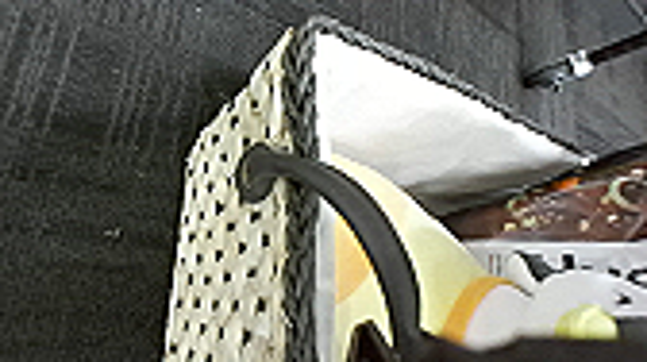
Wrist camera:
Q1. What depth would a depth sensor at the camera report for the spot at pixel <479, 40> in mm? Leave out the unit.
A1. 614

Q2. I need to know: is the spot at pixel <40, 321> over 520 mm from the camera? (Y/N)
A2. N

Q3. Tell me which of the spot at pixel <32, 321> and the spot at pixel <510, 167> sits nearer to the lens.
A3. spot at pixel <32, 321>

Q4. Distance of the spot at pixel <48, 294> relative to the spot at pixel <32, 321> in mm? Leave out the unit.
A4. 18

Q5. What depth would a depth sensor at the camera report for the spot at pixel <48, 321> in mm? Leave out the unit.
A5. 234

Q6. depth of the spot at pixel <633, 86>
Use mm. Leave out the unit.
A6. 1122

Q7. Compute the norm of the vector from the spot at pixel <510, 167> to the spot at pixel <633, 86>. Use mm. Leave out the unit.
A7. 1222

